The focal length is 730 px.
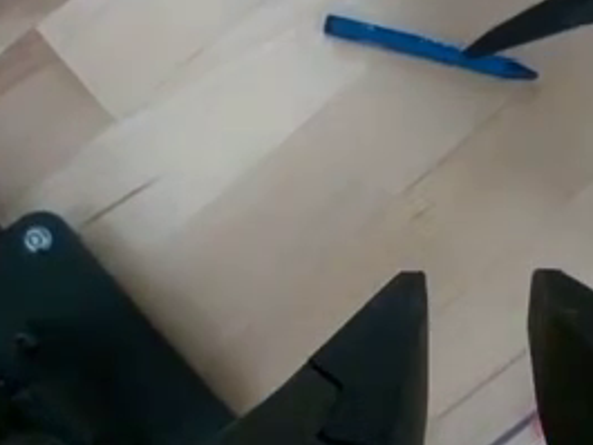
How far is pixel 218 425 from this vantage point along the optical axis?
27.6 cm

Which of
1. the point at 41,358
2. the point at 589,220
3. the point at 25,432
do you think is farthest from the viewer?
the point at 589,220

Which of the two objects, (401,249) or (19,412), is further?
(401,249)

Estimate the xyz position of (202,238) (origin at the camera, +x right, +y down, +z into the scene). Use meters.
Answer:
(-0.036, 0.006, 0.298)

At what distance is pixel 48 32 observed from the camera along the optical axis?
0.296 meters

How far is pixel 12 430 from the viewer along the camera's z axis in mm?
213

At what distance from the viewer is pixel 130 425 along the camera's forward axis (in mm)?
277

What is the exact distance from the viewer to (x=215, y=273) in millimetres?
298

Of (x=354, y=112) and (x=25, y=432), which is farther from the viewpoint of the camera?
(x=354, y=112)

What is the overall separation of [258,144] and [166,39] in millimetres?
55

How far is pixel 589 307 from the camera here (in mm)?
88

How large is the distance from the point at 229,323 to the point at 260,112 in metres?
0.085

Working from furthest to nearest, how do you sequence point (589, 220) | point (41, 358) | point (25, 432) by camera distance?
point (589, 220) → point (41, 358) → point (25, 432)

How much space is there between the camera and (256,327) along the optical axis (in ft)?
0.980

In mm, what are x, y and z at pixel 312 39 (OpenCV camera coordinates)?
(7, -74, 291)

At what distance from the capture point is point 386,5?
11.39 inches

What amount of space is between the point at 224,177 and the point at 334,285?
61mm

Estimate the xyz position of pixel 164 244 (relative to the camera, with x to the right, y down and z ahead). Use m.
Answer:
(-0.051, 0.008, 0.299)

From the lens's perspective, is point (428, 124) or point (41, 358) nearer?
point (41, 358)

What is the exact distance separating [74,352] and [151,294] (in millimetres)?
37

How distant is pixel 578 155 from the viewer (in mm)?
289

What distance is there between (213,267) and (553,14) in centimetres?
16.3

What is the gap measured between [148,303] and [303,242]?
0.065 metres
